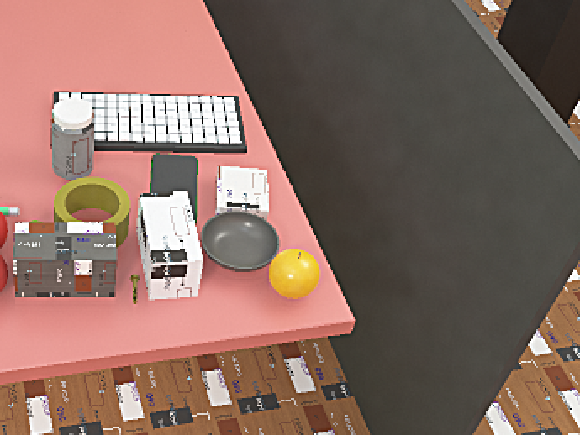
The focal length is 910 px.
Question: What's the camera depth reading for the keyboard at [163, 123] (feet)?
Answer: 4.7

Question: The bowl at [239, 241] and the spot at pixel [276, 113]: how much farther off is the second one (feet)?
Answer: 3.0

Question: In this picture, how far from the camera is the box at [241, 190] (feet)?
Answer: 4.3

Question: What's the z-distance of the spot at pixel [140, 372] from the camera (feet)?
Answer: 6.2

